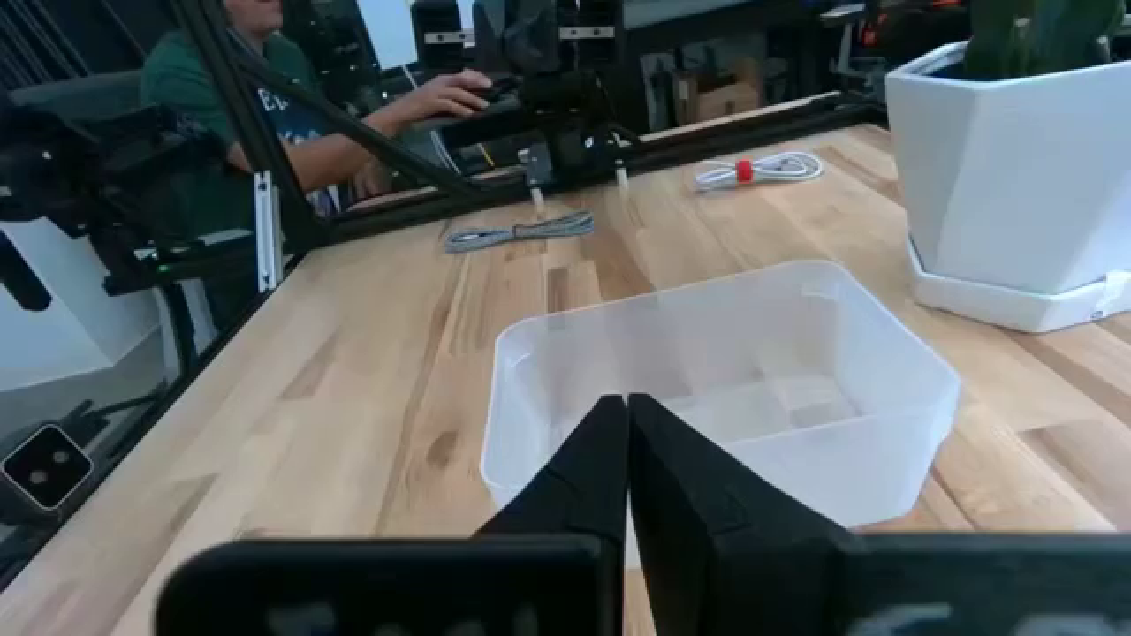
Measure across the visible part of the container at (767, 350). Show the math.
Actual span ≈ 20.9 cm
Opposite edges: (493, 374), (957, 400)
Apparent span = √((957 - 493)² + (400 - 374)²) = 465 px
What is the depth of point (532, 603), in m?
0.04
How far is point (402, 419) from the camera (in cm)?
38.9
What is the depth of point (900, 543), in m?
0.04
